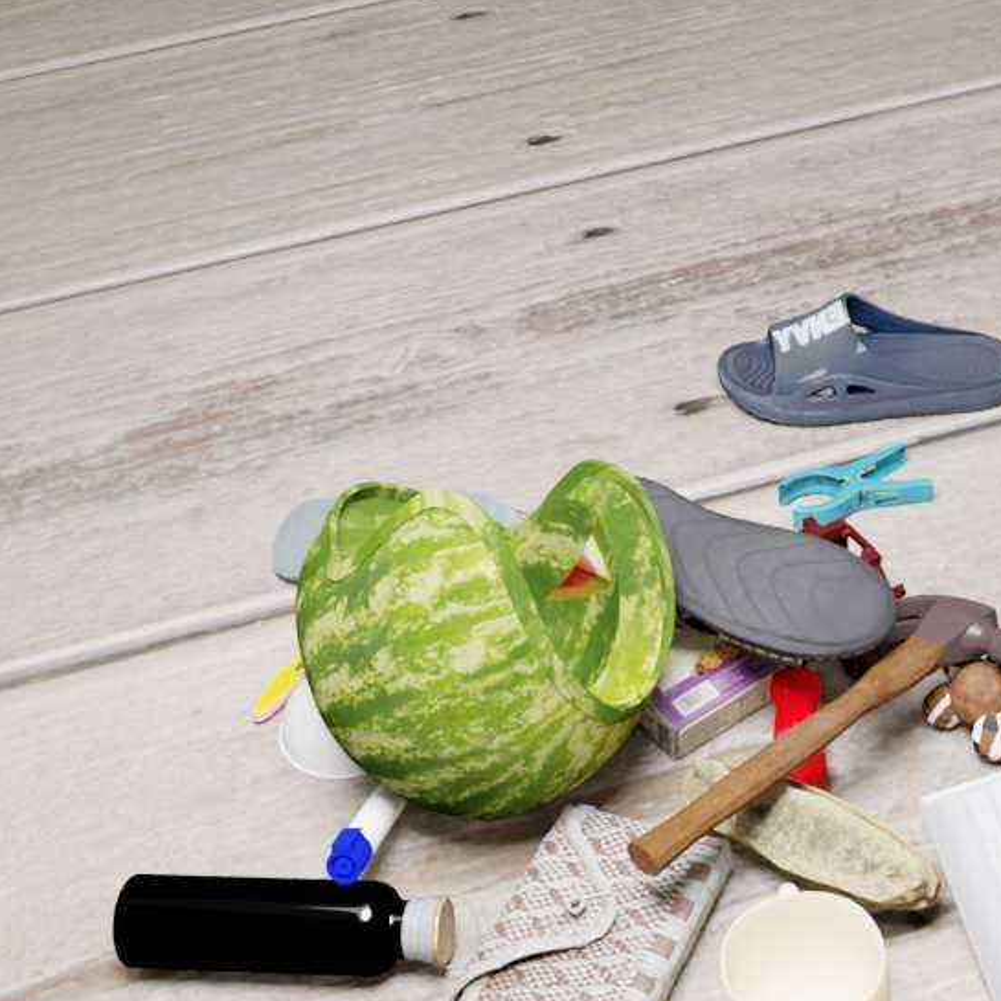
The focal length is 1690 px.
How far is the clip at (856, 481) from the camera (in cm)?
139.7
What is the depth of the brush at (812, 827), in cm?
110.0
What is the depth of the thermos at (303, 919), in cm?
108.1
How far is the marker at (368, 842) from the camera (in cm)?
112.3
